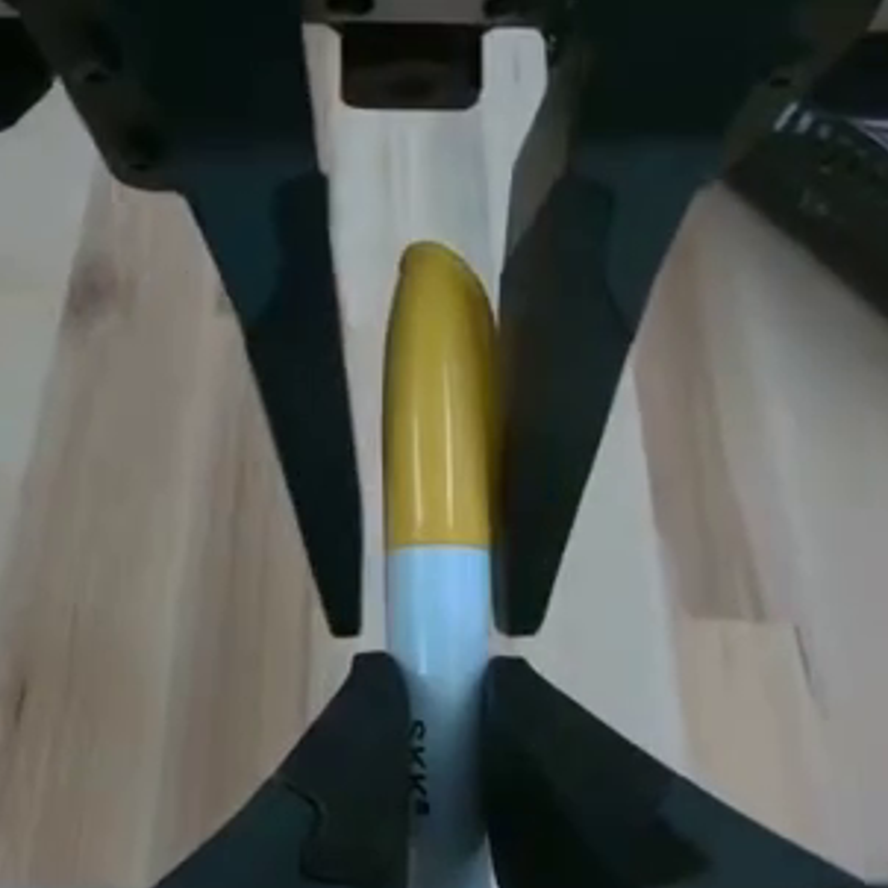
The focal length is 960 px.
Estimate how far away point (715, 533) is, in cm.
27.7
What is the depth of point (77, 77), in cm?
10.8
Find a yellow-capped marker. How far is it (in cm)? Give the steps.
Location: (433, 460)
Edges: (386, 635), (492, 635)
Size in the image = 492 - 386 = 106 px
Physical size ≈ 1.2 cm
Depth = focal length × physical size / size in the image = 960 × 1.2 / 106 = 10.9 cm
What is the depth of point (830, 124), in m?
0.300
